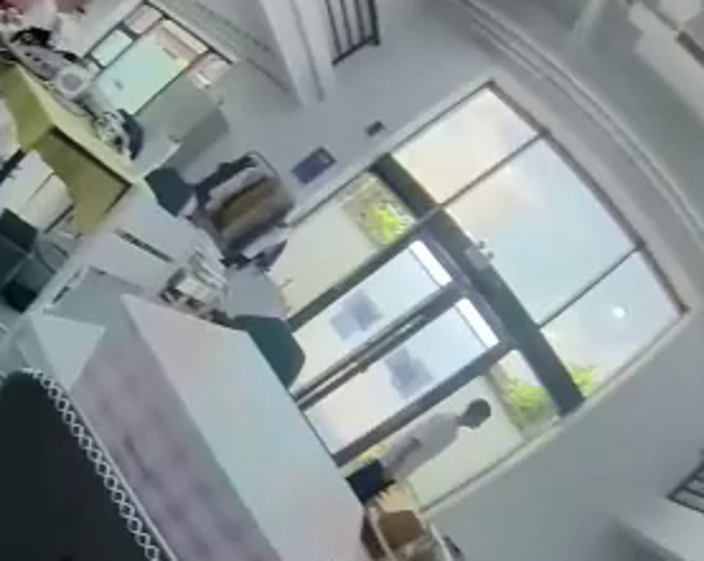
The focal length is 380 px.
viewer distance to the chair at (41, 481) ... 0.7 feet
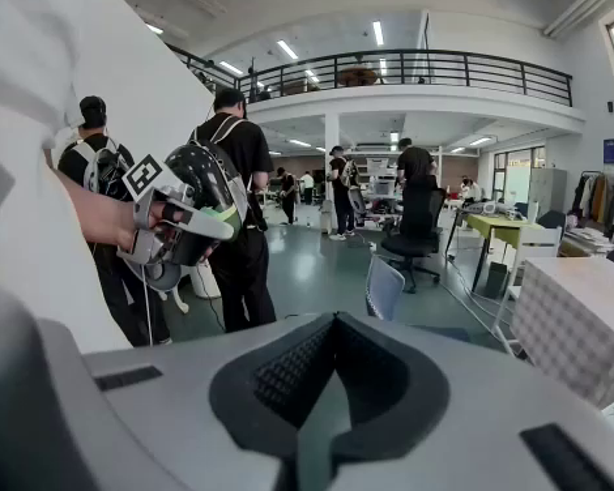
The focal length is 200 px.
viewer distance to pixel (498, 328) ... 3.4 feet
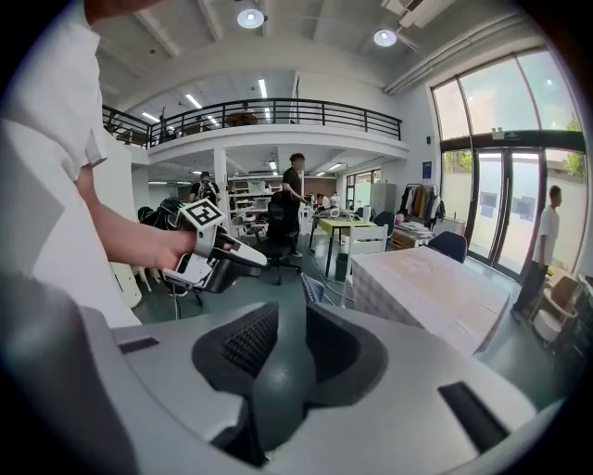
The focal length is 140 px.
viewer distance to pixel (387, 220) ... 7.1 feet
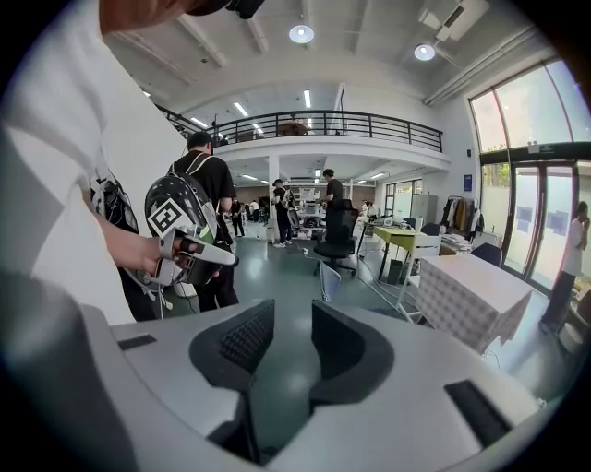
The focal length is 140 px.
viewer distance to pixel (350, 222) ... 6.8 feet
